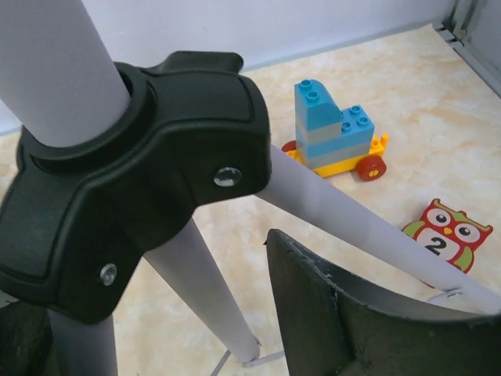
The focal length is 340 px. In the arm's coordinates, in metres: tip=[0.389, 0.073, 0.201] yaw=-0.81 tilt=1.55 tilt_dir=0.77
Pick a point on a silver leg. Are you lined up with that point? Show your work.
Silver leg: at (180, 260)
Where the gripper would land if it went straight down: (249, 345)
Error right in the image ≈ 0.006 m, after correcting for the viewing angle (in raw pixels, the point is left of the landing spot)
Error up in the image ≈ -0.029 m, after correcting for the viewing angle (in raw pixels, the point is above the landing spot)
Image right, in the arm's axes = (cos(yaw), sin(yaw)) = (cos(-0.81), sin(-0.81)) = (0.689, -0.724)
Image up, in the arm's axes = (-sin(yaw), cos(yaw)) = (0.724, 0.689)
Move = error right × image right + error up × image up = 0.006 × (0.689, -0.724) + (-0.029) × (0.724, 0.689) = (-0.017, -0.024) m
Target = tip + move = (0.389, 0.073) + (-0.017, -0.024) = (0.372, 0.049) m
Distance to move = √((-0.017)² + (-0.024)²) = 0.029 m
Lined up (within 0.02 m)? 0.029 ≥ 0.02, so no
